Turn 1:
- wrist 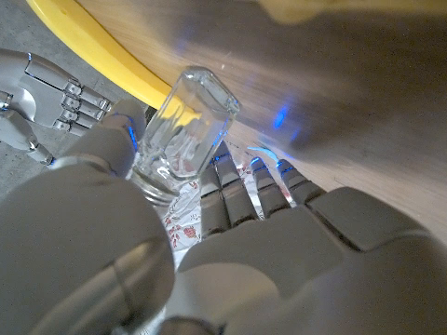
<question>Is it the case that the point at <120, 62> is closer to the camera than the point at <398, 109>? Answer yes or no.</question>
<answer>No</answer>
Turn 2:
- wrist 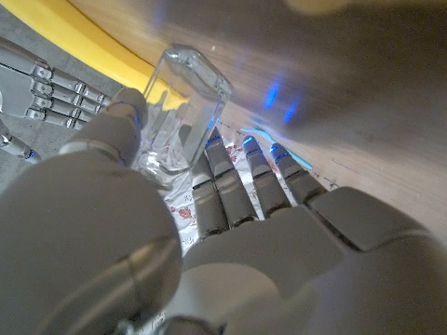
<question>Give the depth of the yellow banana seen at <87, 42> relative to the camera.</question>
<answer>19.8 cm</answer>
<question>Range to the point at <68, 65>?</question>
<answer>78.3 cm</answer>
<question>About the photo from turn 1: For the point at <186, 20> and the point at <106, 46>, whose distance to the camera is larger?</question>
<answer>The point at <106, 46></answer>
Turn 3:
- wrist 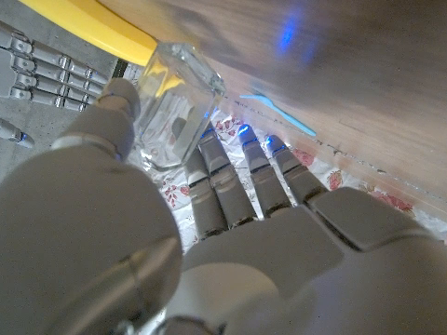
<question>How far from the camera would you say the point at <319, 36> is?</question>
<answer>7.9 cm</answer>
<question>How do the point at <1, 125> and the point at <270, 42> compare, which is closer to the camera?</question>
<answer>The point at <270, 42></answer>
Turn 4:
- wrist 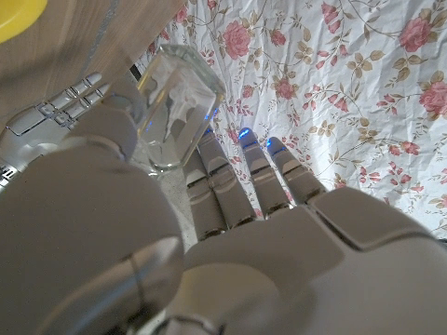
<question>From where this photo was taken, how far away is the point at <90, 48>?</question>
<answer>47.5 cm</answer>
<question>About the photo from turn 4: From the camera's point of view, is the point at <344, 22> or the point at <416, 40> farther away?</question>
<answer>The point at <344, 22></answer>
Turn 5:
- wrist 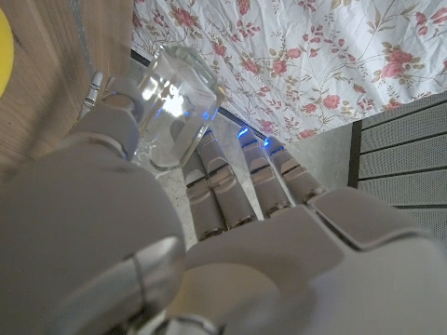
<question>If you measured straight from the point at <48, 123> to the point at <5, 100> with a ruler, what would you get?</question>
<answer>14.7 cm</answer>
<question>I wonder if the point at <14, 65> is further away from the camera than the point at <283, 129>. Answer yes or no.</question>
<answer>No</answer>
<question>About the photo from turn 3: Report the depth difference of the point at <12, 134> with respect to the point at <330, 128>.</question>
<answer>14.0 cm</answer>
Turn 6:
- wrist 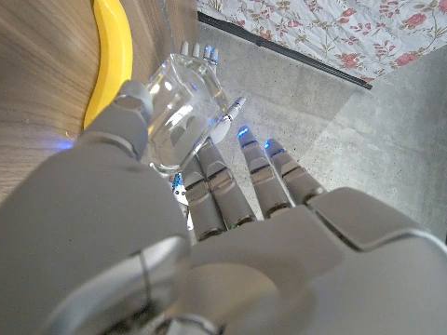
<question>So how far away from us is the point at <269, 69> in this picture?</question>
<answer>94.5 cm</answer>
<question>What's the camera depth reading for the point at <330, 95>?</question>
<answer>97.8 cm</answer>
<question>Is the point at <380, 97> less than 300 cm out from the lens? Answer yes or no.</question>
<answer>Yes</answer>
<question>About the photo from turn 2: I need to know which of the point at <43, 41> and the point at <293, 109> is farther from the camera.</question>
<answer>The point at <43, 41></answer>
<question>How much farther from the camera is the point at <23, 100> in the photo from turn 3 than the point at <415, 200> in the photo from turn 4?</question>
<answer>22.1 cm</answer>
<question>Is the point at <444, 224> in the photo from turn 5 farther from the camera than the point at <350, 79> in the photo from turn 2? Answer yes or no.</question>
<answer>Yes</answer>
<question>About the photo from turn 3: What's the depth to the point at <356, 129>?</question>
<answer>15.6 cm</answer>
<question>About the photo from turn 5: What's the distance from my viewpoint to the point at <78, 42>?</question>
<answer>43.8 cm</answer>
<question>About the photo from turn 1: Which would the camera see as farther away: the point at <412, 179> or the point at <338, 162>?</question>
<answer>The point at <338, 162></answer>
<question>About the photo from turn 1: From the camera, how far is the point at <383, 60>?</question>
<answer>5.1 cm</answer>
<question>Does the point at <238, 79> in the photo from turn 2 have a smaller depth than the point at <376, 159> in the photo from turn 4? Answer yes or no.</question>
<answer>Yes</answer>
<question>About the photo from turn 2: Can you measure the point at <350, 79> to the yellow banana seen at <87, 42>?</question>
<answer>22.2 cm</answer>
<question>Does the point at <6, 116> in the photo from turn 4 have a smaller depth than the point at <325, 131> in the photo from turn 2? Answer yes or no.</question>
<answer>No</answer>
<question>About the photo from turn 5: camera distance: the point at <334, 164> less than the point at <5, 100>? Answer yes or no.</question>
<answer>No</answer>
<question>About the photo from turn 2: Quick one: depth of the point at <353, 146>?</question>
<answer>11.5 cm</answer>
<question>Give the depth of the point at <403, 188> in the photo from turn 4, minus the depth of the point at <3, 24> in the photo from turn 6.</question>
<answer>33.8 cm</answer>
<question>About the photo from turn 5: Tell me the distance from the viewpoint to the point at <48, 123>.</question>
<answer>46.0 cm</answer>
